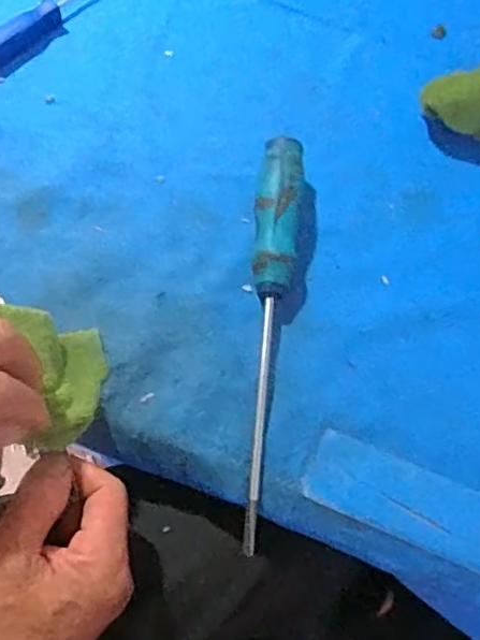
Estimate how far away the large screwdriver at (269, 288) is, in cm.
36.2
